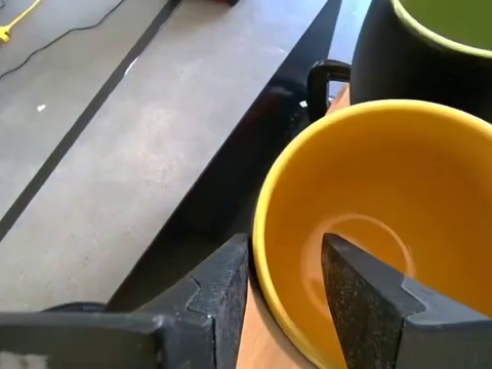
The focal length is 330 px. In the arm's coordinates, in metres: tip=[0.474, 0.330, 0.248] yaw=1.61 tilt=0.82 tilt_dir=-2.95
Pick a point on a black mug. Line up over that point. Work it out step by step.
Black mug: at (479, 55)
Where the gripper would land: (283, 245)
Gap right in the image ≈ 0.076 m
Gap up in the image ≈ 0.066 m
Image right, in the arm's axes = (cos(yaw), sin(yaw)) = (cos(1.61), sin(1.61)) = (-0.039, 0.999)
Image up, in the arm's axes = (-sin(yaw), cos(yaw)) = (-0.999, -0.039)
Move = gap right × image right + gap up × image up = 0.076 × (-0.039, 0.999) + 0.066 × (-0.999, -0.039) = (-0.069, 0.073) m
New position = tip + move = (0.474, 0.330) + (-0.069, 0.073) = (0.405, 0.403) m
Distance to move = √((-0.069)² + 0.073²) = 0.100 m
Already lined up (within 0.02 m)? 0.100 ≥ 0.02, so no
